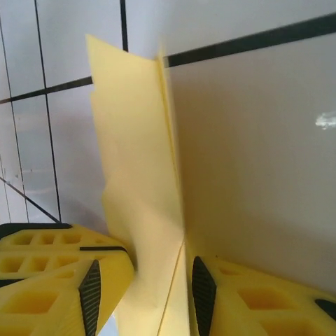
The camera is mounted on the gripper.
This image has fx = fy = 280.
The approach depth from the fingertips to the paper at (x=134, y=154) is about 4 centimeters.
